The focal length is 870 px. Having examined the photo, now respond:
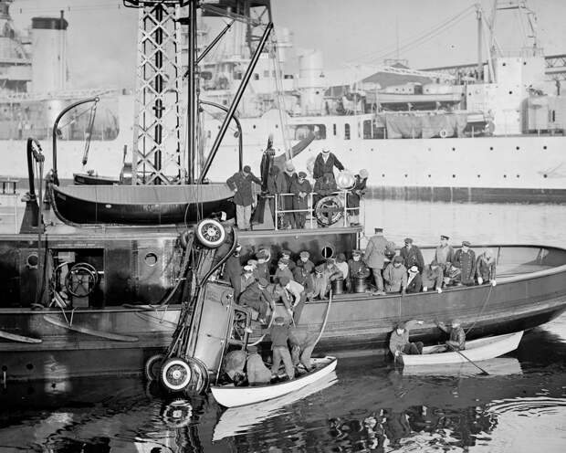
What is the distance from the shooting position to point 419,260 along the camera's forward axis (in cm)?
1869

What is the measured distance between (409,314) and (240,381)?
4.47 m

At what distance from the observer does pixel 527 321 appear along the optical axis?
1988 cm

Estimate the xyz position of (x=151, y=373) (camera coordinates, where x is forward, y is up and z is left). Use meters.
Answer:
(16.38, -2.79, 2.47)

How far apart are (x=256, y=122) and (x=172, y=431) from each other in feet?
195

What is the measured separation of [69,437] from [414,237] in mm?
27707

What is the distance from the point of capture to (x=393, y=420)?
48.5ft

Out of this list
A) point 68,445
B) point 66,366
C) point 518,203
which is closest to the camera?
point 68,445

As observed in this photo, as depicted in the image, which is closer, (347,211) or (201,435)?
(201,435)

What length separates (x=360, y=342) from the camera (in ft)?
58.9

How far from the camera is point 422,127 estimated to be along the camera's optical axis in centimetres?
6919

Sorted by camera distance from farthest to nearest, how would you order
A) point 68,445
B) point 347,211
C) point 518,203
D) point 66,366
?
point 518,203 → point 347,211 → point 66,366 → point 68,445

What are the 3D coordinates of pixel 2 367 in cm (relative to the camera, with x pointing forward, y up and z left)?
(1642, -267, 532)

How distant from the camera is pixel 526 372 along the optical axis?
1783cm

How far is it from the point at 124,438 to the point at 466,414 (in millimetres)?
5876

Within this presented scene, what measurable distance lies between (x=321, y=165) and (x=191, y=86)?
3.31 metres

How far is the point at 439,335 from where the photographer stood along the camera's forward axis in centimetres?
1862

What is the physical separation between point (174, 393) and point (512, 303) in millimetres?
8277

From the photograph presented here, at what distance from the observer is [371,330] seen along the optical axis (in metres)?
17.9

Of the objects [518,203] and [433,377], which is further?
[518,203]

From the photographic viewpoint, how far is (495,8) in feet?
253

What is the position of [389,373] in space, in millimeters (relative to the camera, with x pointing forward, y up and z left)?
(17328, -2947, -2126)
